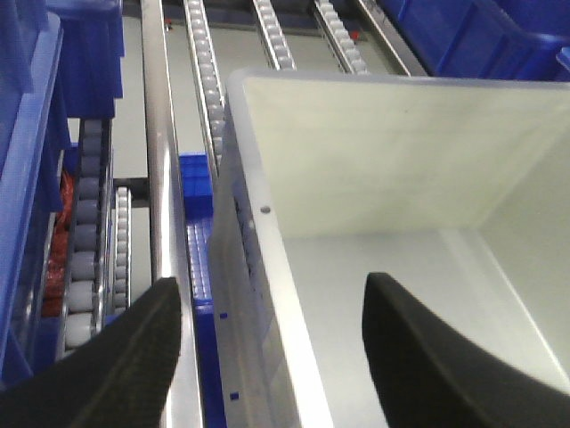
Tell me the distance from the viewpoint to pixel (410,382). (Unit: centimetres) 8.7 centimetres
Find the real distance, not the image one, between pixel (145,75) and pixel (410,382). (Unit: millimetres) 656 millimetres
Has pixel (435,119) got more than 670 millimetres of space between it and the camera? no
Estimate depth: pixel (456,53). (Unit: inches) 33.4 inches
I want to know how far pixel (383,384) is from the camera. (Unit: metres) 0.104 metres
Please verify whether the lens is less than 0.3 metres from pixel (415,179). no
